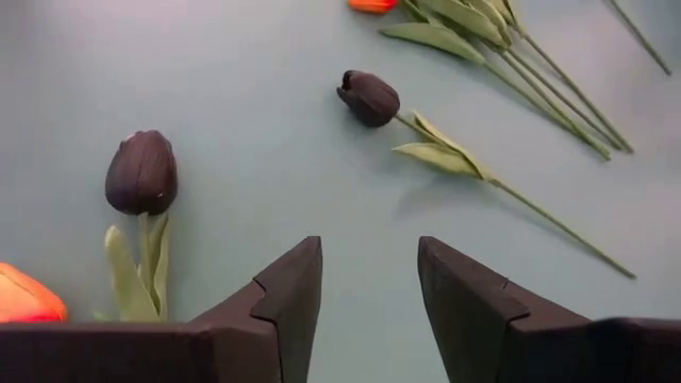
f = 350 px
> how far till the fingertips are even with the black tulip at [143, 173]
roughly 7.5 centimetres
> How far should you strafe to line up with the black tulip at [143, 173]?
left by 11.5 centimetres
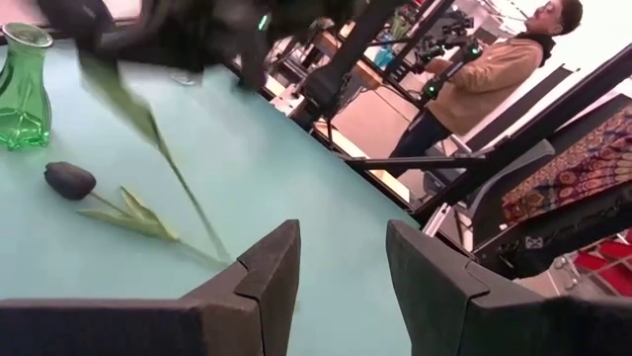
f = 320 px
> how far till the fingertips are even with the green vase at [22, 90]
roughly 23.2 centimetres
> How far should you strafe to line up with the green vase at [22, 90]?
left by 30.8 centimetres
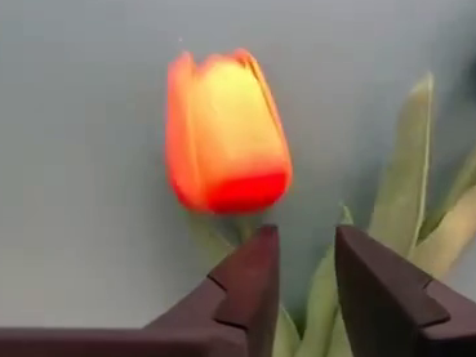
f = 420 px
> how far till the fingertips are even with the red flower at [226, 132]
roughly 0.7 centimetres
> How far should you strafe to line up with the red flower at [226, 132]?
left by 2.2 centimetres
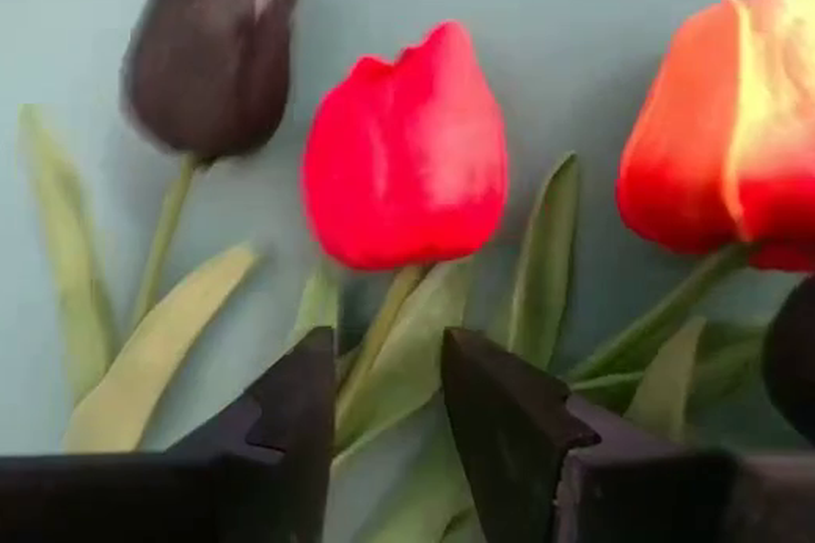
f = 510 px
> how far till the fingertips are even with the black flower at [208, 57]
roughly 1.0 centimetres
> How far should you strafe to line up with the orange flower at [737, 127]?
right by 3.9 centimetres
